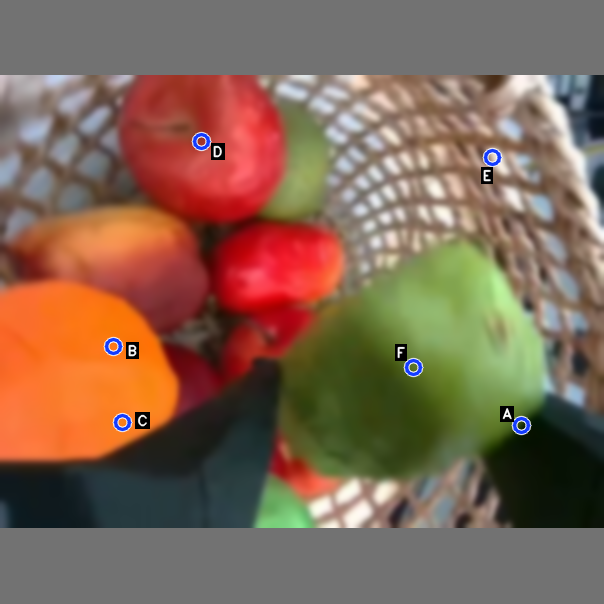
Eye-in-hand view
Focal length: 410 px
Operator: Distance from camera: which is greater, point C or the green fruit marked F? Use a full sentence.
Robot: Comparing point C with the green fruit marked F, the object at greater depth is point C.
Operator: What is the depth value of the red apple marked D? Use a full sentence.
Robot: The camera depth at the red apple marked D is 17.2 cm.
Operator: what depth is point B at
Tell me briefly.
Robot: The camera depth at point B is 14.0 cm.
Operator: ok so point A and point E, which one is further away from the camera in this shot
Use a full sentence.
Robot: Between point E and point A, the one that lies farther from the camera is point E.
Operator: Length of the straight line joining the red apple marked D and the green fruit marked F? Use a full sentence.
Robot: The red apple marked D and the green fruit marked F sit about 14.1 cm from each other.
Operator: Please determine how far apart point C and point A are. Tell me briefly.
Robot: Straight-line distance, point C to point A: 12.0 cm.
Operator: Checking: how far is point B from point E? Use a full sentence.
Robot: The straight-line distance between point B and point E is 18.8 cm.
